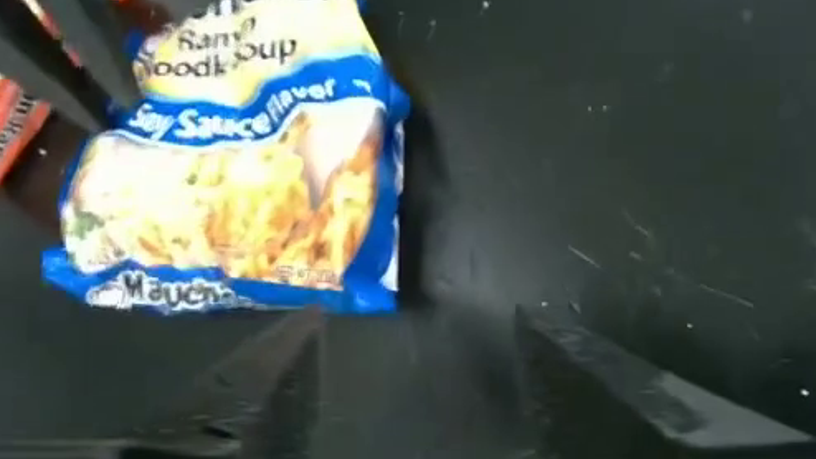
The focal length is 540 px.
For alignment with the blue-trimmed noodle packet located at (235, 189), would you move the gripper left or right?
Left.
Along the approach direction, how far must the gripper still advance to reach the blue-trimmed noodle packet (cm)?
Around 5 cm.
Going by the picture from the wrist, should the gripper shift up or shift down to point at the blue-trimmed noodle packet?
Up.
